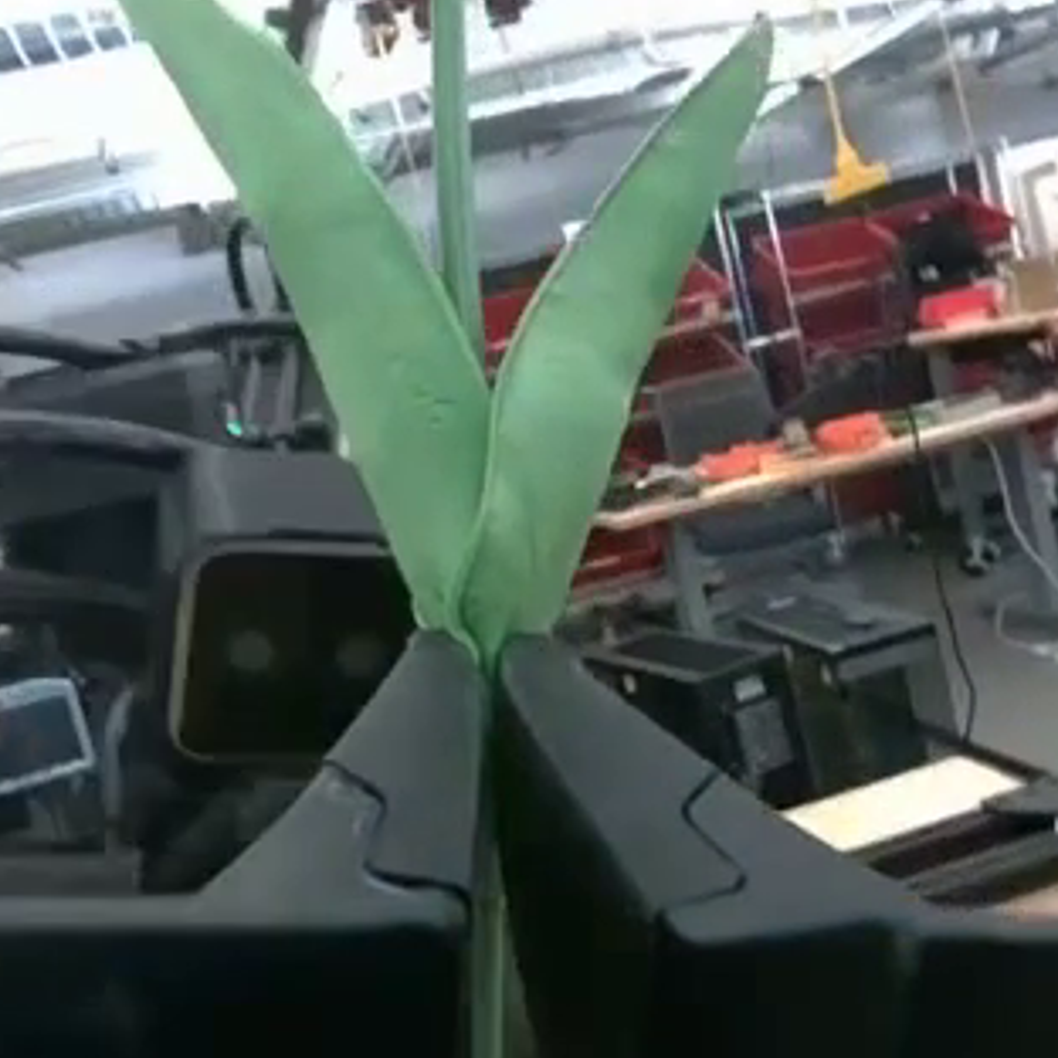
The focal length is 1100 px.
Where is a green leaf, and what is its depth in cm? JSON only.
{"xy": [591, 354], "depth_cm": 11.7}
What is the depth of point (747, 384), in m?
4.087
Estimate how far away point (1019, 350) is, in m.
3.673
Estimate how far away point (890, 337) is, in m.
3.971
